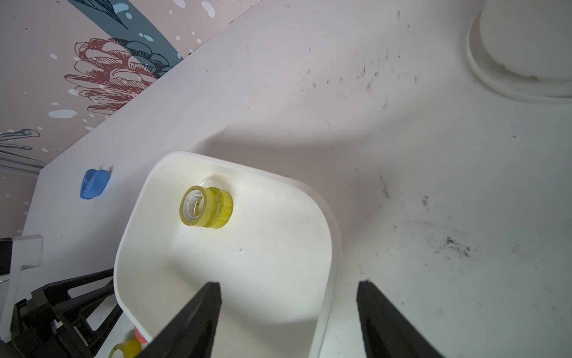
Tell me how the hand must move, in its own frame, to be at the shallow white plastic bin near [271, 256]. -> Left: 1.8 cm / down: 8.4 cm / forward: 9.8 cm.
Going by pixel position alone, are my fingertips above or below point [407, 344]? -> Above.
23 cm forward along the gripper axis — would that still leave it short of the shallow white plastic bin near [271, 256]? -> No.
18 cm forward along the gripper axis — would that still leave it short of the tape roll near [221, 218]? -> No.
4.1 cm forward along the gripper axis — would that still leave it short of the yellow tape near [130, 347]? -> Yes.
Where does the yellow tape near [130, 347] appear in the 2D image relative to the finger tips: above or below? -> Below.
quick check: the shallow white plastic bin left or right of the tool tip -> Left.
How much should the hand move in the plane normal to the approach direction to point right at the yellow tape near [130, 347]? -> Left: 20.6 cm / down: 21.4 cm.
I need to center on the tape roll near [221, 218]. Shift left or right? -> Left.
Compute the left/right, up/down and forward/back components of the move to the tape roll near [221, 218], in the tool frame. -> Left: 8.2 cm / down: 6.6 cm / forward: 13.7 cm.
